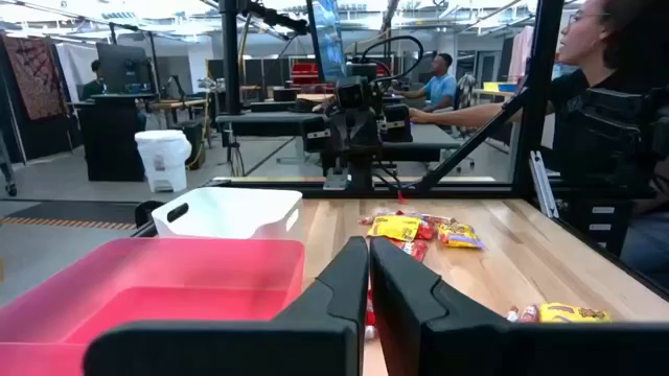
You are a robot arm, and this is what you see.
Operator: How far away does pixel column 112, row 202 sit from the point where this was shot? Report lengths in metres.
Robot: 3.396m
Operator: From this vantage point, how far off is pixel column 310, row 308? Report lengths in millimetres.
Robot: 62mm
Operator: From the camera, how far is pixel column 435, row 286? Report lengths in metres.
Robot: 0.071m
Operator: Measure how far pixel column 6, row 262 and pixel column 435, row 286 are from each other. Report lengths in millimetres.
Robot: 3191mm
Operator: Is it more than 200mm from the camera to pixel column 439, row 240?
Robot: Yes
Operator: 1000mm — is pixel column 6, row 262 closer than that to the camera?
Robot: No
